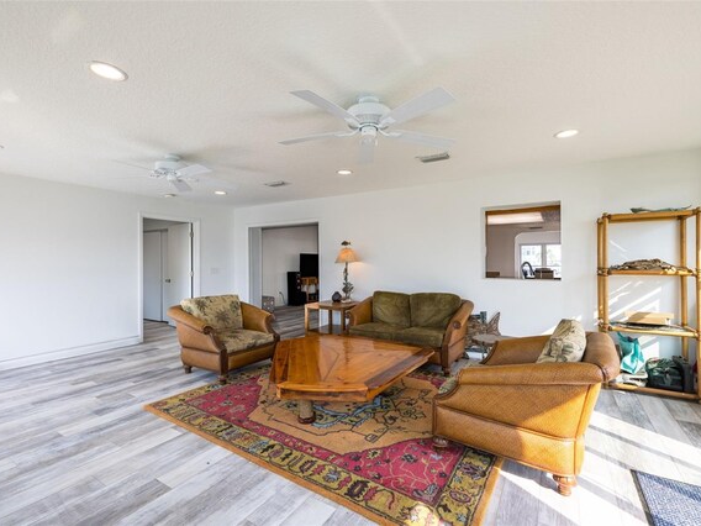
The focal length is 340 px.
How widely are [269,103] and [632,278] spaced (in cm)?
405

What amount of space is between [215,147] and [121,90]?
1106mm

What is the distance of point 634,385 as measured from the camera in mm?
3182

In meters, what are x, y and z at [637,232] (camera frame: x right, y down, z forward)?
(3.13, -0.33, 3.53)

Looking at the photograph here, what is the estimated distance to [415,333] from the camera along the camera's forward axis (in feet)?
12.8

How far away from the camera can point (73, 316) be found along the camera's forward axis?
4.95 metres

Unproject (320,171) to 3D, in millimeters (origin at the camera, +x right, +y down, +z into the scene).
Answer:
(-365, -1142, 4195)

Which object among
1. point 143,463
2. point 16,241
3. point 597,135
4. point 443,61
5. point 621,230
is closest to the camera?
point 443,61

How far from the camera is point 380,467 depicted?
208cm

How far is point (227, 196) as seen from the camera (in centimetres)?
593

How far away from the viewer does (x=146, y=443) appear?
8.11 feet

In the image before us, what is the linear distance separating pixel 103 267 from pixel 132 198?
118 centimetres

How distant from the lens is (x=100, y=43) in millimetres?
1752

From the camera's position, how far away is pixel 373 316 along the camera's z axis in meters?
4.83

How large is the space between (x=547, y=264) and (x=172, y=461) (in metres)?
9.42

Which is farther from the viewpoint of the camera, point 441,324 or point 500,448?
point 441,324

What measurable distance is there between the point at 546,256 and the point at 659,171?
233 inches

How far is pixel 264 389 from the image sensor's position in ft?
11.2

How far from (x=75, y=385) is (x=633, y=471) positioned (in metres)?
4.97

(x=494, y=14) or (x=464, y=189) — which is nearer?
(x=494, y=14)

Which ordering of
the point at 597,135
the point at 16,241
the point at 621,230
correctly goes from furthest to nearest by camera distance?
the point at 16,241 > the point at 621,230 > the point at 597,135

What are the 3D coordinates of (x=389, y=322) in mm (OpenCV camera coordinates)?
(549, 829, 4641)

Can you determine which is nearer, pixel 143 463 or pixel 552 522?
pixel 552 522
